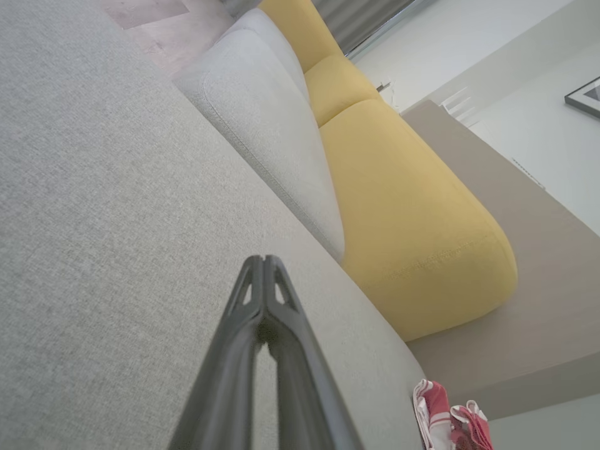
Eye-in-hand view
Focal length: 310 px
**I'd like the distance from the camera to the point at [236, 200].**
Approx. 32.9 centimetres.

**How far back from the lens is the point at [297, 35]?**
Approx. 255.1 centimetres.

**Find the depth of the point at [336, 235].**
Approx. 78.7 centimetres.

